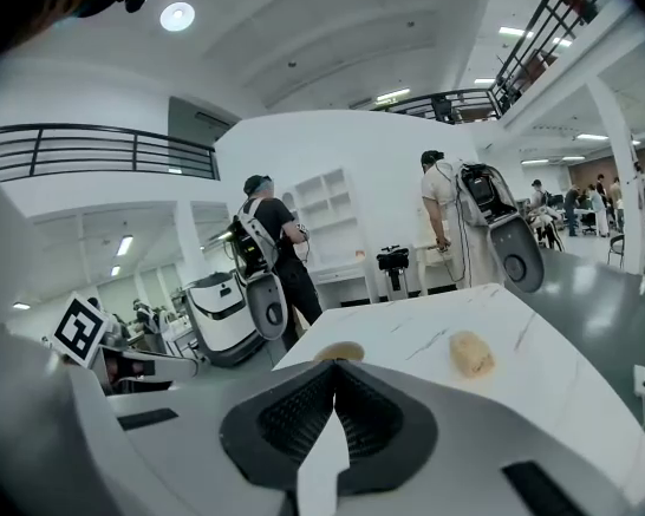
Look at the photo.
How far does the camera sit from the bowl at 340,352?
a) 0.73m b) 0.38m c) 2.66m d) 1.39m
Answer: b)
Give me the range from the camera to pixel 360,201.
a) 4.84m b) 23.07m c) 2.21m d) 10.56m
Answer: c)
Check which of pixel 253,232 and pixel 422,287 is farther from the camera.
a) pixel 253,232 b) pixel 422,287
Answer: b)
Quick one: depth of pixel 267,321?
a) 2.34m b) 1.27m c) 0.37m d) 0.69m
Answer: b)
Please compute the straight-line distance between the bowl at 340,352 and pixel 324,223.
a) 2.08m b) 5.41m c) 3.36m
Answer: a)
